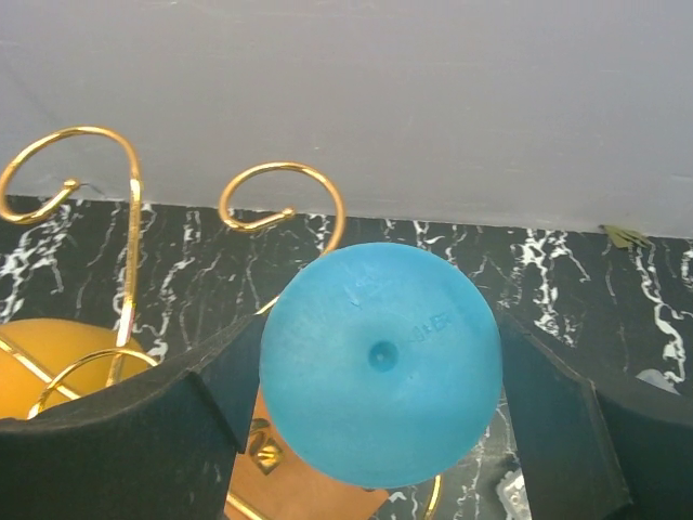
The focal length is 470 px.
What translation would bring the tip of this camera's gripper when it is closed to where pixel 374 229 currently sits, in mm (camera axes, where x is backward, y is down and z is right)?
(-420, -58, 22)

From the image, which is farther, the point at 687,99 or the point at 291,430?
the point at 687,99

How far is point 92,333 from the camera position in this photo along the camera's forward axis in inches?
12.30

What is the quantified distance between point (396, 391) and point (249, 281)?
0.433m

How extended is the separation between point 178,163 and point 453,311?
1.480ft

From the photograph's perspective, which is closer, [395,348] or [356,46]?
[395,348]

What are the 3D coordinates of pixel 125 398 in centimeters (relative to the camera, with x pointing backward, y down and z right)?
(-8.4, 2.4, -3.8)

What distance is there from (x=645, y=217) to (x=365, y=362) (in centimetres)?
51.8

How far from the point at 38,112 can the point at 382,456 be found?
1.636ft

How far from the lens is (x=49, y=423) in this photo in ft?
0.224

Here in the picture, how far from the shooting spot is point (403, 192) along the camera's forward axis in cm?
52.9

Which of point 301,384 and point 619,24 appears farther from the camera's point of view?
point 619,24

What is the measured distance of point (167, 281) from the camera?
1.833 ft

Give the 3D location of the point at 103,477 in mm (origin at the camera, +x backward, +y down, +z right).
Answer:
(-66, 29, -33)

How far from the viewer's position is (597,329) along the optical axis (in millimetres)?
499

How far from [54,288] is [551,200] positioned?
575 mm

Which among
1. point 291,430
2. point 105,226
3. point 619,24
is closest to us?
point 291,430

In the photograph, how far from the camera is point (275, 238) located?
0.571 metres

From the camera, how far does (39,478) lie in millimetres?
56

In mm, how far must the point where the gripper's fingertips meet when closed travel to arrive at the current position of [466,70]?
288

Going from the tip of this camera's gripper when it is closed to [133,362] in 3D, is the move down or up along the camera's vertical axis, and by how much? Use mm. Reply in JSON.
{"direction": "down", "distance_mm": 22}

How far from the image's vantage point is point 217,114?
0.446m

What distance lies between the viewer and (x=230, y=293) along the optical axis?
0.547 metres

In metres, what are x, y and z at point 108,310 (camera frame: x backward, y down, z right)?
(-0.549, 0.057, -0.265)

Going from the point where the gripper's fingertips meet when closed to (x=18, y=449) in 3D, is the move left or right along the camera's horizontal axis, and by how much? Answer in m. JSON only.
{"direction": "left", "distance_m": 0.046}

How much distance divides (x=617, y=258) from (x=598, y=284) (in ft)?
0.145

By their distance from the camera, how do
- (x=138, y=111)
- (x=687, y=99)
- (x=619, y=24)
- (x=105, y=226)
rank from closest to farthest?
(x=619, y=24), (x=687, y=99), (x=138, y=111), (x=105, y=226)
